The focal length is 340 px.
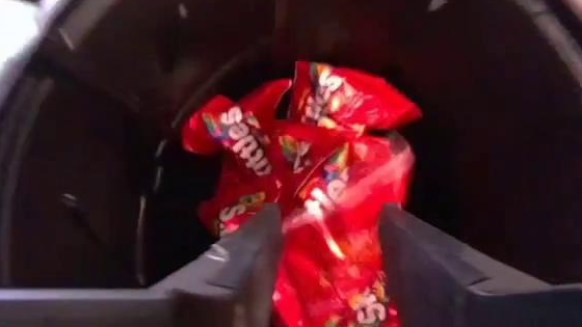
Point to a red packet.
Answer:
(332, 291)

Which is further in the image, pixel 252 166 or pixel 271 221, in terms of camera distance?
pixel 252 166

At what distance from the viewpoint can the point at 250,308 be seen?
2.60 inches

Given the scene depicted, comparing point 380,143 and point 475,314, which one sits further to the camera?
point 380,143

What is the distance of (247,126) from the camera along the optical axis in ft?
0.52

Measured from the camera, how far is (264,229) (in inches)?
3.31

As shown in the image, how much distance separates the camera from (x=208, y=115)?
0.16m

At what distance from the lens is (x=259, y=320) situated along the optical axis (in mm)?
75

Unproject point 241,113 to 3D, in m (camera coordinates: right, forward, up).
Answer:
(-0.023, 0.158, 0.023)

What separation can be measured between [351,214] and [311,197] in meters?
0.02

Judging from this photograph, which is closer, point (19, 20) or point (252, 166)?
point (252, 166)

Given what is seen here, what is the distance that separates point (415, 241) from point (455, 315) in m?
0.02

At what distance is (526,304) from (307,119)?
0.12 m

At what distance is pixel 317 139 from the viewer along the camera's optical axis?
0.15 metres

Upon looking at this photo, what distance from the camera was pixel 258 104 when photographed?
0.528 feet

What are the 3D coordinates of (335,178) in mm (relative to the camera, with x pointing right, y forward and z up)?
(19, 141, -6)

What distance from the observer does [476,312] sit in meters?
0.06
